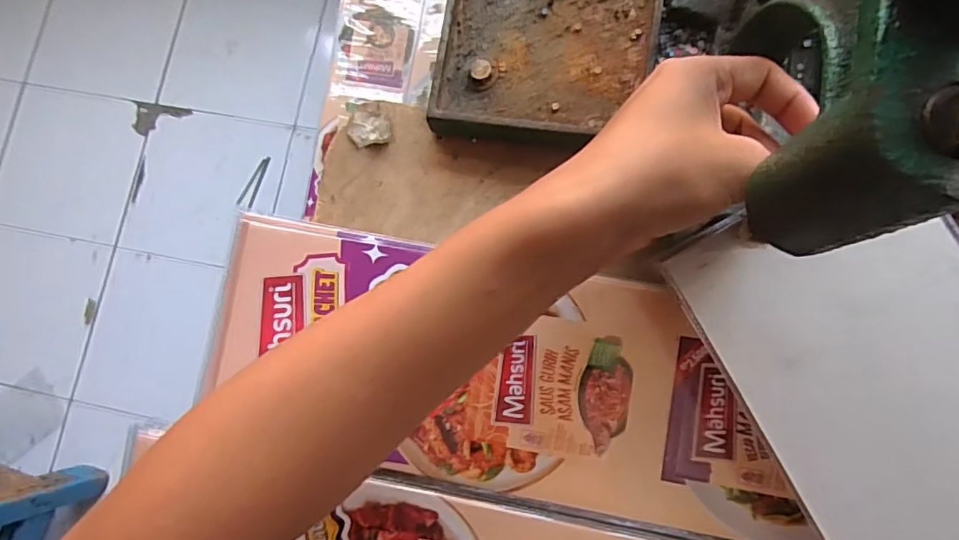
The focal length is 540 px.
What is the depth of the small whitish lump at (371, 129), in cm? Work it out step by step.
Edges: (345, 129), (391, 129)
True size: about 3.0 cm
Size in the image = 391 - 345 = 46 px
Distance = focal length * true size / size in the image = 540 * 3.0 / 46 = 35.2 cm
